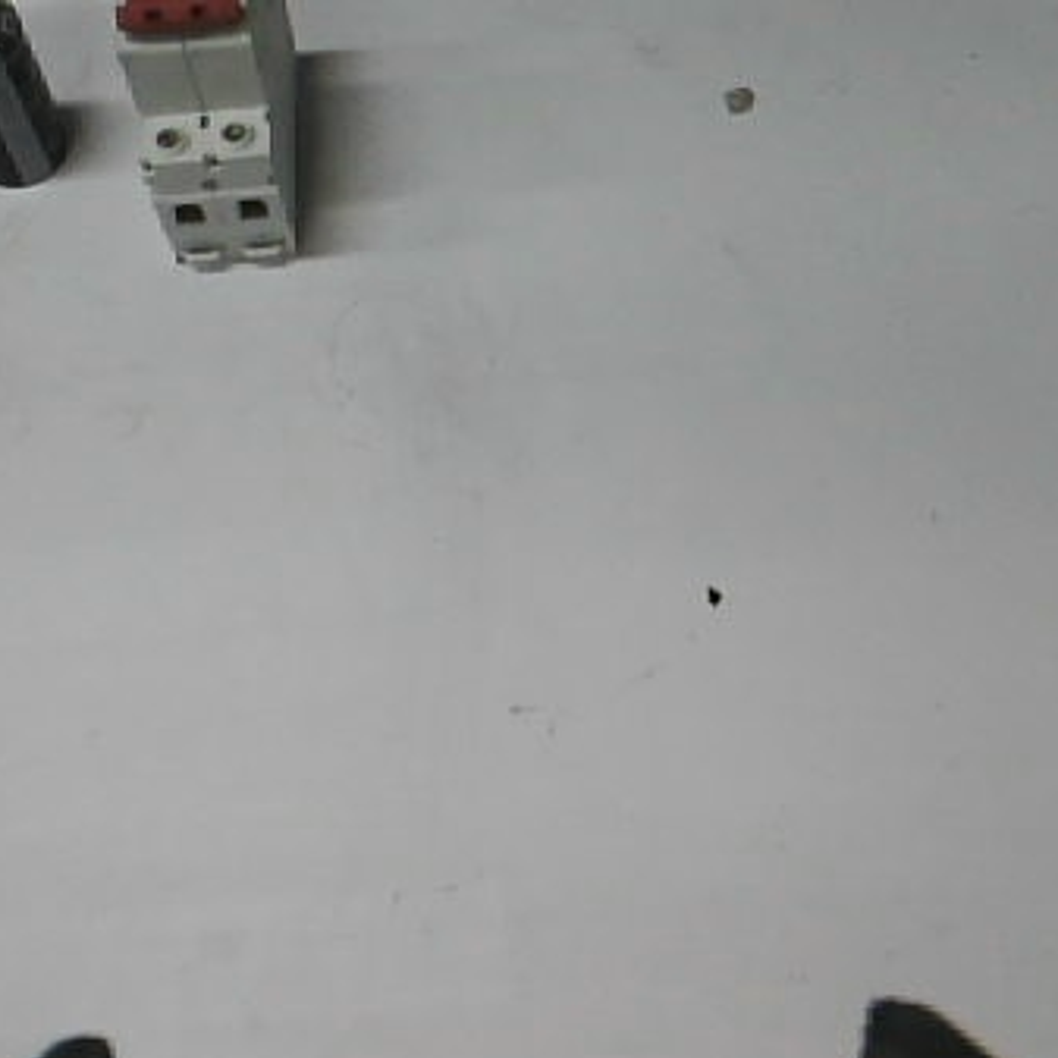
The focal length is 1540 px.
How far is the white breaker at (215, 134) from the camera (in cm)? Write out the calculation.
Real size ~ 4.1 cm
Opposite edges: (145, 134), (293, 134)
Apparent size = 293 - 145 = 148 px
Depth = focal length * real size / apparent size = 1540 * 4.1 / 148 = 42.7 cm
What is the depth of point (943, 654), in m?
0.383
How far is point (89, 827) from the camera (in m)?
0.381
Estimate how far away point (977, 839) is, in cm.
36.3
